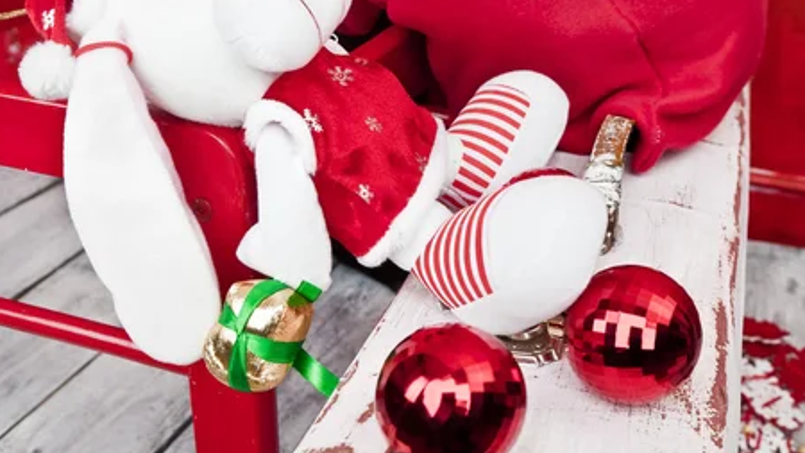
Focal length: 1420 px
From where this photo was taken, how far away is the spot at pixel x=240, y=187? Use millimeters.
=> 860 mm
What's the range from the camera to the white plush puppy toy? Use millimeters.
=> 853 mm
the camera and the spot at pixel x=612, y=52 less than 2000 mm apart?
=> yes
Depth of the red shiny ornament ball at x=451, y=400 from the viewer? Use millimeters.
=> 706 mm
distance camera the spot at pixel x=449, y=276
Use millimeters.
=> 834 mm
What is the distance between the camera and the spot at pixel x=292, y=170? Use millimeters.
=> 845 mm
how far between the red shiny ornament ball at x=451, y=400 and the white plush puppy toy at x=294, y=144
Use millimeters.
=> 218 mm
